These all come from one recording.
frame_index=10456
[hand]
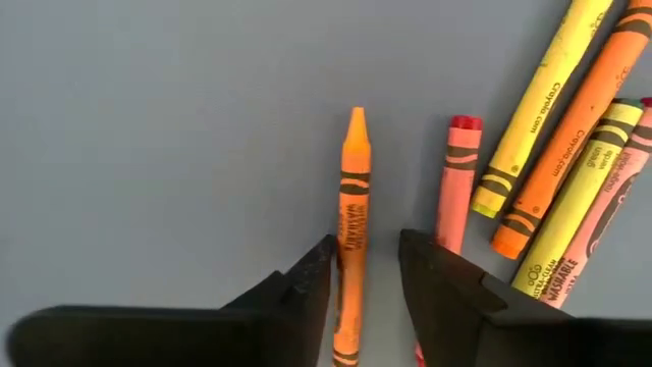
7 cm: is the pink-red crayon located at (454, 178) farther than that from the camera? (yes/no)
Yes
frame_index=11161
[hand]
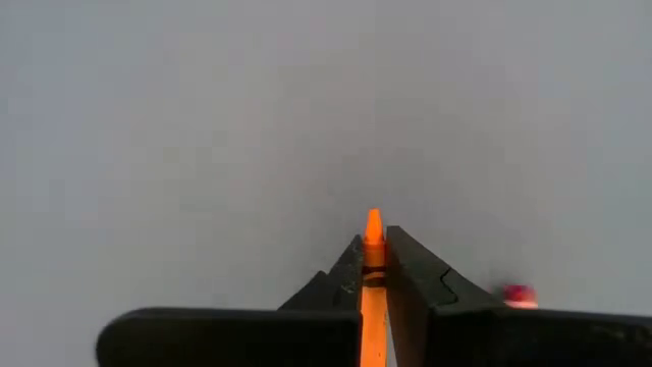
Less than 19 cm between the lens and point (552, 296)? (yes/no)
Yes
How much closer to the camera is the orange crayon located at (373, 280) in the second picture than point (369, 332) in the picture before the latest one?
3.5 cm
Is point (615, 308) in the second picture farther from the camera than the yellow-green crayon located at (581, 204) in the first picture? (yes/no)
Yes
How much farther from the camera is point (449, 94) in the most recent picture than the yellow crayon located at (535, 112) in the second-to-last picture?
2.6 cm
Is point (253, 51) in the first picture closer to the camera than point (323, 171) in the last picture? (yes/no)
Yes
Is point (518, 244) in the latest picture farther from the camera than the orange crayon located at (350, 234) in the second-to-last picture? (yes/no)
Yes
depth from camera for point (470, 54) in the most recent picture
Around 12.0 cm
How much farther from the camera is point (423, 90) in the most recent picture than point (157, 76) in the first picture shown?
2.3 cm
